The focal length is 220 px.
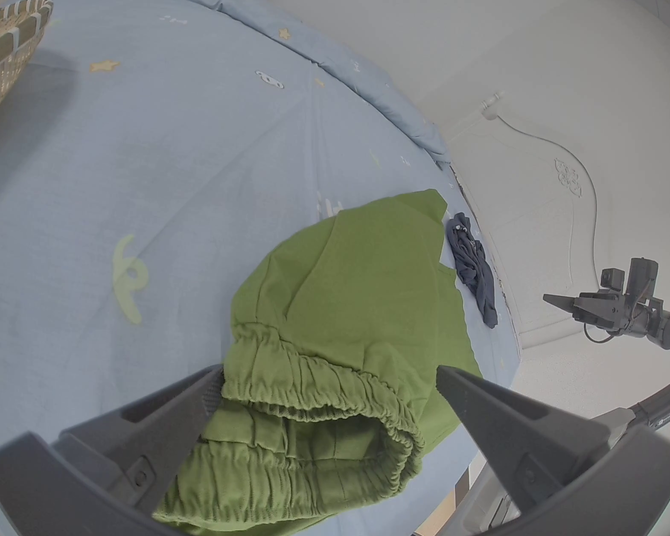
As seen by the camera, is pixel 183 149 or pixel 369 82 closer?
pixel 183 149

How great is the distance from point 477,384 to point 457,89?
6.601ft

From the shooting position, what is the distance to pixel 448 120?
1292 mm

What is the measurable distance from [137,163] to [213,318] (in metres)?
0.127

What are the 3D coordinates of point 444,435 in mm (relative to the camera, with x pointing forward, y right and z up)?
(225, 141, -214)

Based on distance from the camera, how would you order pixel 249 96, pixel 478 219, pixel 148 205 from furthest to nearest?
1. pixel 478 219
2. pixel 249 96
3. pixel 148 205

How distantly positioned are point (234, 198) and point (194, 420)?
0.156 meters

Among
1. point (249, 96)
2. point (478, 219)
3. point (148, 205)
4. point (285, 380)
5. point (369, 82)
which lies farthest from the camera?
point (478, 219)

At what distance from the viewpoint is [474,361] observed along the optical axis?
0.359 meters

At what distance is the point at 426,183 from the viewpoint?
2.016 ft

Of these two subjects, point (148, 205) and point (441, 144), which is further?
point (441, 144)

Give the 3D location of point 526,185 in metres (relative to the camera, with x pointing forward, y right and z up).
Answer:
(0.864, 0.976, 0.404)

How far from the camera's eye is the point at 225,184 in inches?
6.42

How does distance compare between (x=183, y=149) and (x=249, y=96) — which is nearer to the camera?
(x=183, y=149)

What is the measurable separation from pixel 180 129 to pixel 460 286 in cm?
55.3

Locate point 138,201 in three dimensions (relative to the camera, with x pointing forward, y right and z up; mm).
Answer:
(111, -130, 43)

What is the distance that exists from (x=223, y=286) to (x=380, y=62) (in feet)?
6.069

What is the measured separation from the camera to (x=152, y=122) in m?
0.129

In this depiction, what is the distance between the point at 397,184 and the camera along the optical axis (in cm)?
42.7

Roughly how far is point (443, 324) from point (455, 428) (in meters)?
0.155

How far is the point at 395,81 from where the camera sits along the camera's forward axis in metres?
1.332

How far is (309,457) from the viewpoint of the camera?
10.2cm

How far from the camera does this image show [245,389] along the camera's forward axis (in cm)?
7.5
